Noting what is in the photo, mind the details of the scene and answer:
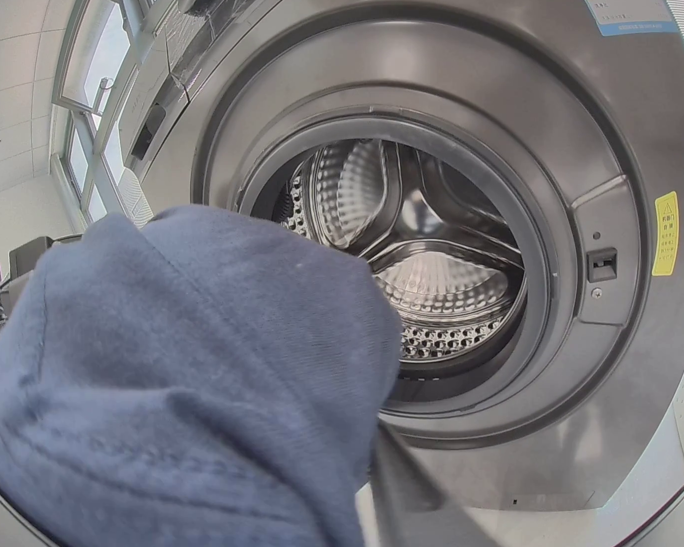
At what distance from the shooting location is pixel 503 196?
0.143 meters

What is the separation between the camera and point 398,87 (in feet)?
0.476

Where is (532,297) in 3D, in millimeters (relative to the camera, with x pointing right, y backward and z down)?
(138, -162, 17)

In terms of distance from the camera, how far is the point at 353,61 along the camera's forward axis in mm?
147

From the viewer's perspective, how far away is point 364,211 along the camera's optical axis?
51.7cm

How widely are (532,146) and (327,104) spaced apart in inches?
5.54

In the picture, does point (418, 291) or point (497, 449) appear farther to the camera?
point (418, 291)

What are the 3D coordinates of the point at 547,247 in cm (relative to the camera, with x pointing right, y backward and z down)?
(13.6, -14.4, -1.8)

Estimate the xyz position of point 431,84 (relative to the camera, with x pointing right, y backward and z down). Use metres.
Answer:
(0.056, -0.136, -0.118)

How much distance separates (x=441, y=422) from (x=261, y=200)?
32.4cm

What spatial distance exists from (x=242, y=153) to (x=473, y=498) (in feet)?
1.934

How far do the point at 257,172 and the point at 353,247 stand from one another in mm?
357

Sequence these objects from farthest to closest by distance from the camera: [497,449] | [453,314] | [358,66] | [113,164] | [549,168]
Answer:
[113,164]
[453,314]
[497,449]
[358,66]
[549,168]

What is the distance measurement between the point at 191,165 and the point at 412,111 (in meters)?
0.238

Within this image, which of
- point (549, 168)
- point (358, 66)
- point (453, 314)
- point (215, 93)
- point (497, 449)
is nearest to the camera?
point (549, 168)

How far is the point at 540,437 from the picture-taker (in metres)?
0.203

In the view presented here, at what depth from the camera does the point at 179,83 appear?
0.196 meters

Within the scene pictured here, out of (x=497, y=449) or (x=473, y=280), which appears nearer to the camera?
(x=497, y=449)

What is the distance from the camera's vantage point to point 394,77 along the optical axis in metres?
0.143

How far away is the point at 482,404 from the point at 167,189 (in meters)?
0.453

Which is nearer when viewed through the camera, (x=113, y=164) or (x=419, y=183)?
(x=419, y=183)

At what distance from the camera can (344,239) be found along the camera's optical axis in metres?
0.566

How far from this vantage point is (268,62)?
0.546ft
